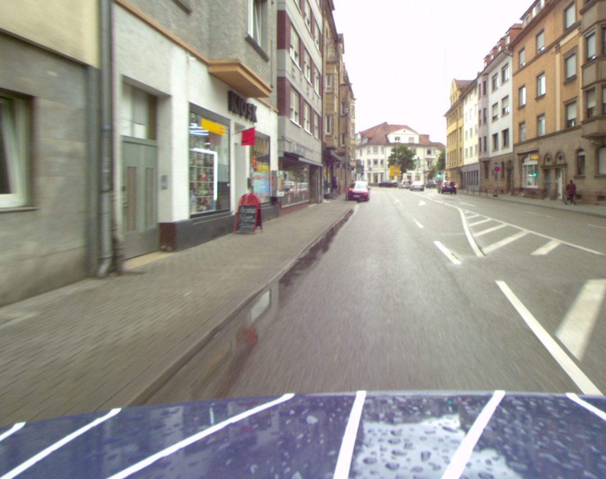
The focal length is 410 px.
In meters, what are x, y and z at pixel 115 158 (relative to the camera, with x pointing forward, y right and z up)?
(6.89, -2.89, 1.31)

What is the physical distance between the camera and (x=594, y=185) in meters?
21.9

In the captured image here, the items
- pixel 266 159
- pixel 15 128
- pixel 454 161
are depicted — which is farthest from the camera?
pixel 454 161

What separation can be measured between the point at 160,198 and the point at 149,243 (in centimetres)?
92

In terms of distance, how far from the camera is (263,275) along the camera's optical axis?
7.60 m

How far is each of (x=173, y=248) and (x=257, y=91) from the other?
5.20m

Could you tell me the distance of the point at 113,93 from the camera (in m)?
6.70

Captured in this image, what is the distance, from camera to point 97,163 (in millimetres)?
6411

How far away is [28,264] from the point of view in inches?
221

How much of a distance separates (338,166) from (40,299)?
3251cm

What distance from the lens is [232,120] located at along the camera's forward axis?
38.4 ft

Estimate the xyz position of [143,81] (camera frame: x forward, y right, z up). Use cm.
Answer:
(740, -274, 280)

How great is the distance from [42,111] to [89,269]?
2.27 metres

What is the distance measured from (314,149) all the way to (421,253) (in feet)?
50.0

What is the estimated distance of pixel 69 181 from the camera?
6.14m

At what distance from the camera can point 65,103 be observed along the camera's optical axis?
5.97 m

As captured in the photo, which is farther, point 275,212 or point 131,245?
point 275,212

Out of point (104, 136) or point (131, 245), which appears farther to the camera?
point (131, 245)

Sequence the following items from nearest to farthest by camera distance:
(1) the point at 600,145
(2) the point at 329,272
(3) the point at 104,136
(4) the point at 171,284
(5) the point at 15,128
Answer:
1. (5) the point at 15,128
2. (3) the point at 104,136
3. (4) the point at 171,284
4. (2) the point at 329,272
5. (1) the point at 600,145

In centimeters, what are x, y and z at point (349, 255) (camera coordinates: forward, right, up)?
(938, 115, -34)

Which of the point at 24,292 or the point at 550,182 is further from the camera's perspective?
the point at 550,182

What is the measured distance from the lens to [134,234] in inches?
321

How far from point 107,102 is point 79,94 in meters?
0.36
